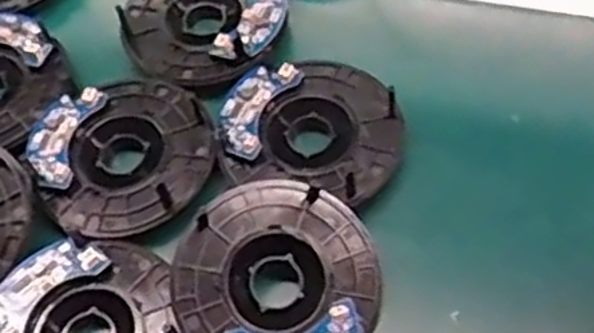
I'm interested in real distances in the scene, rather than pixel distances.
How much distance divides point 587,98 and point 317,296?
0.197m

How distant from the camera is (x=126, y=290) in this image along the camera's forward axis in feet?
1.402

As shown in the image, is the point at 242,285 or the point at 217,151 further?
the point at 217,151

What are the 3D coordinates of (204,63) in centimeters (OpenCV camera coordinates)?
(-5.6, -6.2, 49.9)

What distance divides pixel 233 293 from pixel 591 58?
24.9cm

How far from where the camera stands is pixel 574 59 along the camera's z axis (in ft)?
1.573

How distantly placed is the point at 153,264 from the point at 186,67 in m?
0.131

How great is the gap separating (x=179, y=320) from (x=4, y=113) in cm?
18.0

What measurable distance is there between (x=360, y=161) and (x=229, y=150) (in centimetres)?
7.2

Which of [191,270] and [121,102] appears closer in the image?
[191,270]

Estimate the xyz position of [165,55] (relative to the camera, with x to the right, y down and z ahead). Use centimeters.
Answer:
(-8.1, -6.8, 51.0)

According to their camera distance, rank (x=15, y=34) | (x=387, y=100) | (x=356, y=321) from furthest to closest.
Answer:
(x=15, y=34) → (x=387, y=100) → (x=356, y=321)

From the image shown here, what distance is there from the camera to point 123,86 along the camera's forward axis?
500mm

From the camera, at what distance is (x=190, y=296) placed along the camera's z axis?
412 millimetres

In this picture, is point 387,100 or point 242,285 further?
point 387,100

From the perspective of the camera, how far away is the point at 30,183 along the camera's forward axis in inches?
18.05

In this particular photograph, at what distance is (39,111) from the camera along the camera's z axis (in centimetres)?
49.1

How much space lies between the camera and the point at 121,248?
43.9cm

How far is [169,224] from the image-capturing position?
1.499ft

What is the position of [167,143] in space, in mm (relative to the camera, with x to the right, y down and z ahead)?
(-74, -13, 477)

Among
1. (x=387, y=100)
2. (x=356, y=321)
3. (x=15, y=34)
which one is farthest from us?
(x=15, y=34)

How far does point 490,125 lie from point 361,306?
5.46 inches

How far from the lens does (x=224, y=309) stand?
0.410m
